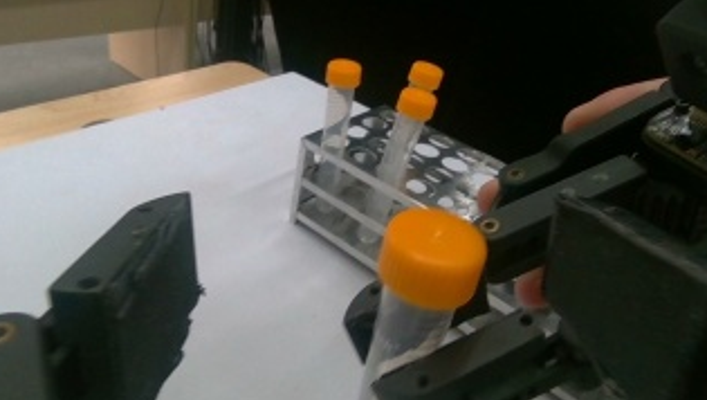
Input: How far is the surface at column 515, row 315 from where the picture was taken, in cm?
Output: 11.5cm
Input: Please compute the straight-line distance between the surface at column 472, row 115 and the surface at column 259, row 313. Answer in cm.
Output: 96.3cm
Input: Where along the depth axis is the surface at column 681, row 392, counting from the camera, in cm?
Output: 6.5cm
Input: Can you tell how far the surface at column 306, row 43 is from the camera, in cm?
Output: 147.5cm
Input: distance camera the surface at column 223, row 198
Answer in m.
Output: 0.379m
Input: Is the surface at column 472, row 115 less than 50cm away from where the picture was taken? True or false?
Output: false
